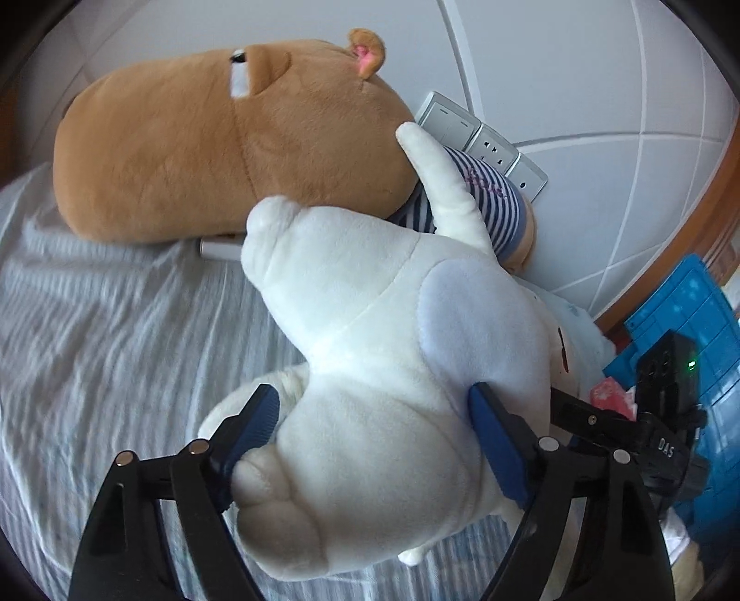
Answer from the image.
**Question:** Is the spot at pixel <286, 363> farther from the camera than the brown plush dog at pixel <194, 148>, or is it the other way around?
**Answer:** That would be the spot at pixel <286, 363>.

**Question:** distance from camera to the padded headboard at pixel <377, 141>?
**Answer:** I can't tell, because I don't see any padded headboard.

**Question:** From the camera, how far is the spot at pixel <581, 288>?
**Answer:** Approximately 64cm.

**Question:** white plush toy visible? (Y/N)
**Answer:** Y.

